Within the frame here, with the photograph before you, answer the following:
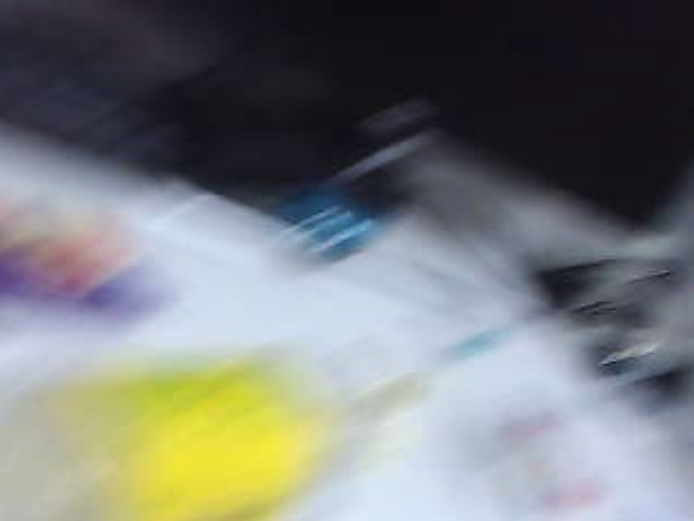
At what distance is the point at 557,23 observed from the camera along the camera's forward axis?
0.628 meters

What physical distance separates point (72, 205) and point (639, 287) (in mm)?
609

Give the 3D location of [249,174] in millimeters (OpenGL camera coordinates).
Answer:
(-59, 53, -615)

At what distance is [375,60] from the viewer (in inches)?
23.44

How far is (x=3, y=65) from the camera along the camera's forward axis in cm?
54.6

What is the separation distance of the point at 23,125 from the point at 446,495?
277mm

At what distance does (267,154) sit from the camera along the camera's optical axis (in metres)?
0.654

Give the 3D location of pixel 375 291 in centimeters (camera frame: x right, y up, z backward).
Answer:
(1.9, -2.0, -65.0)

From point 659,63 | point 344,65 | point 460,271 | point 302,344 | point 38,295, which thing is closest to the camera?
point 38,295

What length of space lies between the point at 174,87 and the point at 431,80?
0.555 feet

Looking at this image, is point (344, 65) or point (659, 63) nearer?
point (344, 65)

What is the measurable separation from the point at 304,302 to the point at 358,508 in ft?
0.528

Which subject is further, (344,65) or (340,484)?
(344,65)

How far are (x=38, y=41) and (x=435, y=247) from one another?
13.73 inches

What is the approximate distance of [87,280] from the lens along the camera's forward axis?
47.4 centimetres

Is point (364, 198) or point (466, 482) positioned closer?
point (466, 482)

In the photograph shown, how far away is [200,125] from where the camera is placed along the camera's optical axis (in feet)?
2.074

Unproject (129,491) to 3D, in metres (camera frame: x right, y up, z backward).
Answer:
(-0.061, -0.064, -0.295)

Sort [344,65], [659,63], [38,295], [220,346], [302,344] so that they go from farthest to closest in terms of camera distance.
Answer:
[659,63], [344,65], [302,344], [220,346], [38,295]

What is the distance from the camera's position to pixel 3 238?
0.461 metres

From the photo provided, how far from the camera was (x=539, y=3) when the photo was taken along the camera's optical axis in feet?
2.011

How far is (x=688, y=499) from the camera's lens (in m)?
0.795

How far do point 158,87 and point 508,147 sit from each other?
0.235 meters
